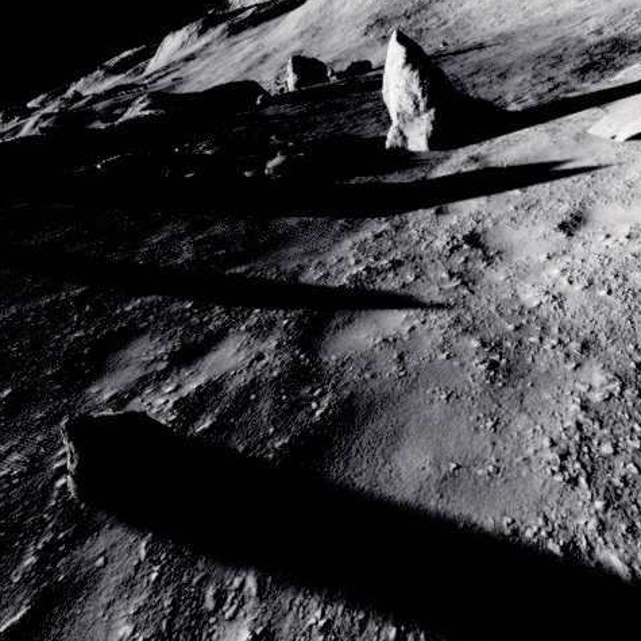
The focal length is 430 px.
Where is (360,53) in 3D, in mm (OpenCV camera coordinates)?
(6726, -43288, 69233)

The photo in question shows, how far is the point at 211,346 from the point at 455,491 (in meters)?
2.67

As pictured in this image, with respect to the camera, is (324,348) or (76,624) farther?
(324,348)

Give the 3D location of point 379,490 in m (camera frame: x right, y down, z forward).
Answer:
(0.33, 0.93, 2.37)

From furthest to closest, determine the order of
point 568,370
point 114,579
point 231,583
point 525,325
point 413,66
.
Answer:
1. point 413,66
2. point 525,325
3. point 568,370
4. point 114,579
5. point 231,583

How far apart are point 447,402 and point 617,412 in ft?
3.21

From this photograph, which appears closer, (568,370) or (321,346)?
(568,370)

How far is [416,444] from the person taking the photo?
2583 mm

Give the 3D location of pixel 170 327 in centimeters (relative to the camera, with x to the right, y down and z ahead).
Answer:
(-156, 7, 464)

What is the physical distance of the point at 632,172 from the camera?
5040 millimetres

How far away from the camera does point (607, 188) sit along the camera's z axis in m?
4.94

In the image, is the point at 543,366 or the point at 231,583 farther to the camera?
the point at 543,366

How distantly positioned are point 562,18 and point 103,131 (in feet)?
108

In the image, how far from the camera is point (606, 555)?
1829mm

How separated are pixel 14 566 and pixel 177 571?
99cm

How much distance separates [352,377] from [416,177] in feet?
21.1

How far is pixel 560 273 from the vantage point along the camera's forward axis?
148 inches

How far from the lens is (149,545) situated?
94.1 inches

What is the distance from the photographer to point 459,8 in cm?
6826

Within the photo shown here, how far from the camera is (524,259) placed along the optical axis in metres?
4.24

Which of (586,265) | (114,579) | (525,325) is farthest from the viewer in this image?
(586,265)

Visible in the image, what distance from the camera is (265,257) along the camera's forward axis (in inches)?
238

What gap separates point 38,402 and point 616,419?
169 inches
